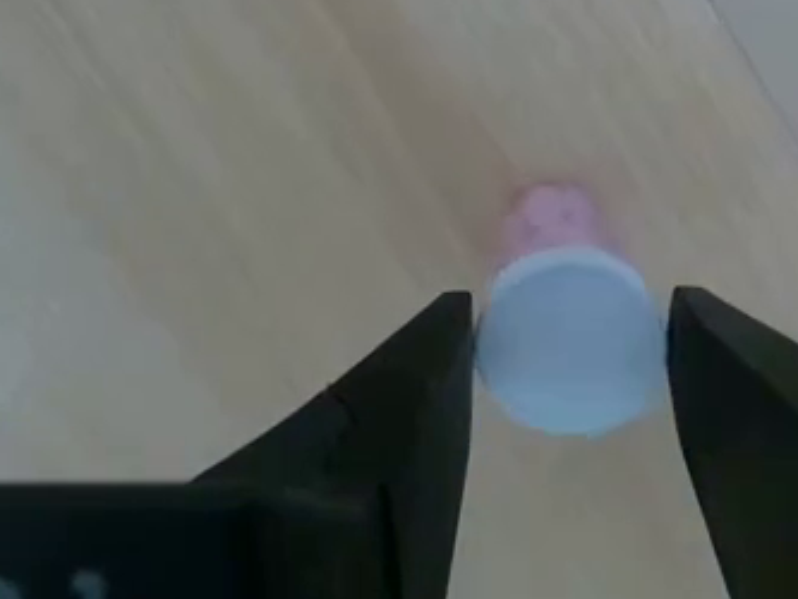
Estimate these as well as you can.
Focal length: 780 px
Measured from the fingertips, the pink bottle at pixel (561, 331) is 0.006 metres away.
